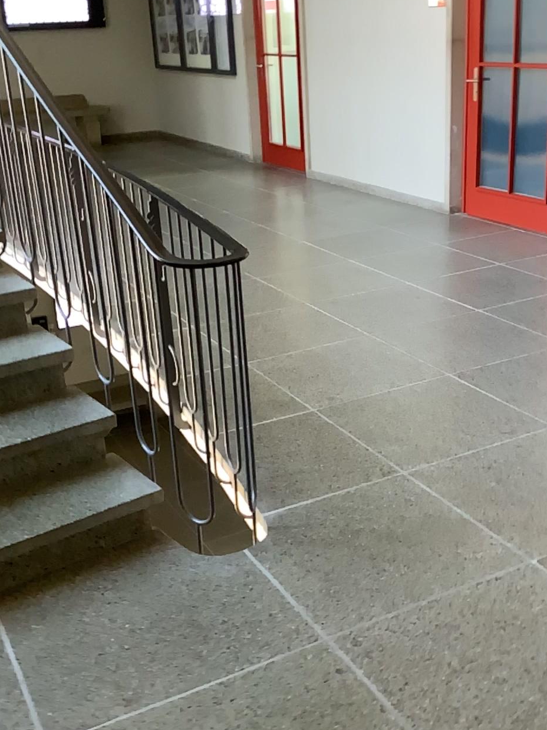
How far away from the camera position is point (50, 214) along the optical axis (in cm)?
330

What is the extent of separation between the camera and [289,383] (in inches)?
162

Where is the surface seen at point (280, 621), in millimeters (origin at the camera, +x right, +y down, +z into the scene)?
(19, 689, 2520)

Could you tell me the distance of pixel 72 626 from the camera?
2552 mm

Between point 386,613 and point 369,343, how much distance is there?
2.16 m

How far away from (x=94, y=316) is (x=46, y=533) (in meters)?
0.74

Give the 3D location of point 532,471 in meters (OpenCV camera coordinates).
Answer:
(0.90, 0.37, 3.22)

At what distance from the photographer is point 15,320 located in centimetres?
351

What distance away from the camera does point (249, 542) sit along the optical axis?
9.53 feet

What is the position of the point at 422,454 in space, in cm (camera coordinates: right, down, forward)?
(54, 32, 340)

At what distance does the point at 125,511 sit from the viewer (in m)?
2.93

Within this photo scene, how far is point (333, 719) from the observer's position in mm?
2149

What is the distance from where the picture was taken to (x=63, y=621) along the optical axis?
2.57 metres

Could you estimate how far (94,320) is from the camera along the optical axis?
3.14 metres
